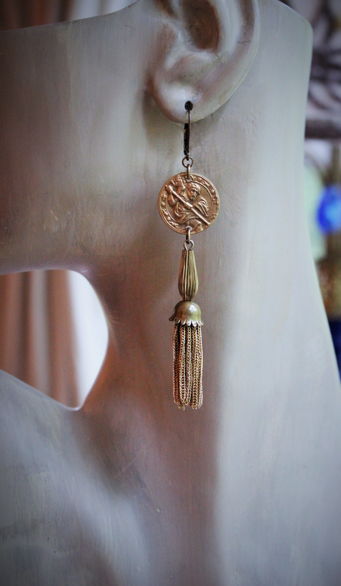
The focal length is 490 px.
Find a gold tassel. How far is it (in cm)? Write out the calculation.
Pixel: (187, 337)
Edges: (183, 408), (187, 238)
Size in the image = sqrt((187 - 183)^2 + (408 - 238)^2) = 170 px
True size: about 4.9 cm
Distance = focal length * true size / size in the image = 490 * 4.9 / 170 = 14.1 cm
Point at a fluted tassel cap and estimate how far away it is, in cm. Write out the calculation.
Pixel: (188, 276)
Edges: (186, 248), (188, 300)
Size in the image = sqrt((188 - 186)^2 + (300 - 248)^2) = 52 px
True size: about 1.5 cm
Distance = focal length * true size / size in the image = 490 * 1.5 / 52 = 14.1 cm
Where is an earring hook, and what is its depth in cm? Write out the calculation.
Pixel: (187, 130)
Edges: (187, 160), (189, 100)
Size in the image = sqrt((189 - 187)^2 + (160 - 100)^2) = 60 px
True size: about 1.8 cm
Distance = focal length * true size / size in the image = 490 * 1.8 / 60 = 14.7 cm
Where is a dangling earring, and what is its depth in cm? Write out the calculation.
Pixel: (189, 218)
Edges: (182, 408), (189, 101)
Size in the image = sqrt((189 - 182)^2 + (408 - 101)^2) = 307 px
True size: about 9.0 cm
Distance = focal length * true size / size in the image = 490 * 9.0 / 307 = 14.4 cm
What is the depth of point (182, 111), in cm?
14.3
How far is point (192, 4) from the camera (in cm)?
14.0
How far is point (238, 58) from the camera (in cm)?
14.2
